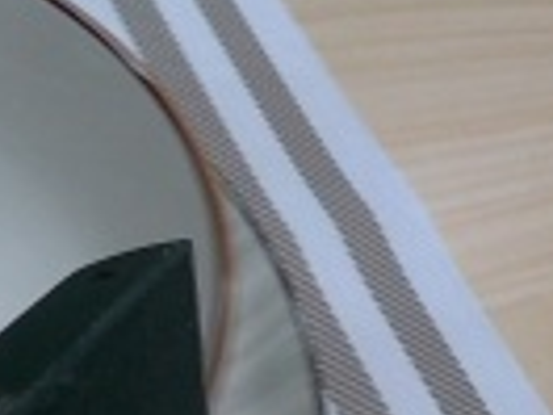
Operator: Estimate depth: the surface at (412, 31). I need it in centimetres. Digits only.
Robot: 28.9
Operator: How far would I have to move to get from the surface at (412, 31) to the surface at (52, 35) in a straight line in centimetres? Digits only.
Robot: 16.4
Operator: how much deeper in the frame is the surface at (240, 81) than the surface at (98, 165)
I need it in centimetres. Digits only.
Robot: 10.8
